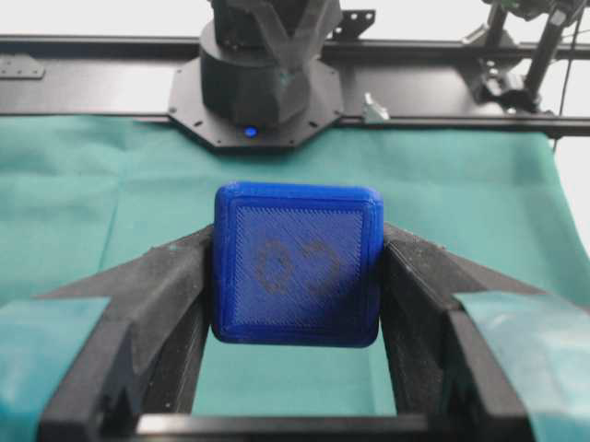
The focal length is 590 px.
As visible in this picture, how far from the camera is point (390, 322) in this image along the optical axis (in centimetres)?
15.0

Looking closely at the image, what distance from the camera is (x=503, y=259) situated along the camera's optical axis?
55.1 centimetres

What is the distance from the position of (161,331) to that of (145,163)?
0.52 m

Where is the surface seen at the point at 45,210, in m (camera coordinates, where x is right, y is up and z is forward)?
(-0.233, 0.007, 0.571)

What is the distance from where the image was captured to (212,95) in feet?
2.08

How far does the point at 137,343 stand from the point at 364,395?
381 millimetres

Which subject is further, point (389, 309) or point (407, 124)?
point (407, 124)

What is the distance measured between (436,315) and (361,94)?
63.9 cm

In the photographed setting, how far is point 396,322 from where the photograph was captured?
145mm

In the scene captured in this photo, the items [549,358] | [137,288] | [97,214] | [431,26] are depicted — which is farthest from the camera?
[431,26]

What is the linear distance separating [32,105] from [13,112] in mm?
30

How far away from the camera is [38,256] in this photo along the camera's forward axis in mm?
533

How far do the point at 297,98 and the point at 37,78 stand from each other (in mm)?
333

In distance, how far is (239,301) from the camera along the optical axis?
156 mm

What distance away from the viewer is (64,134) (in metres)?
0.64

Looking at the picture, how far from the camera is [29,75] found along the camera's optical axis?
725 mm

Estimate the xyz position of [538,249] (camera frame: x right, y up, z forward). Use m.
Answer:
(0.244, -0.030, 0.561)

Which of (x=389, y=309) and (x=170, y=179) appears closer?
(x=389, y=309)

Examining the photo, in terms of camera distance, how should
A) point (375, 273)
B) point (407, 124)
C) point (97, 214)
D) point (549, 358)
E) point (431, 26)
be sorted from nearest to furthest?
point (549, 358) → point (375, 273) → point (97, 214) → point (407, 124) → point (431, 26)

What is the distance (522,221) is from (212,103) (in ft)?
1.14

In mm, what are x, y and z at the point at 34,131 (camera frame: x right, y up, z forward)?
(-271, 94, 635)

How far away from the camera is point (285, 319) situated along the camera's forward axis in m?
0.16

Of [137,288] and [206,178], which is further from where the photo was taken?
[206,178]
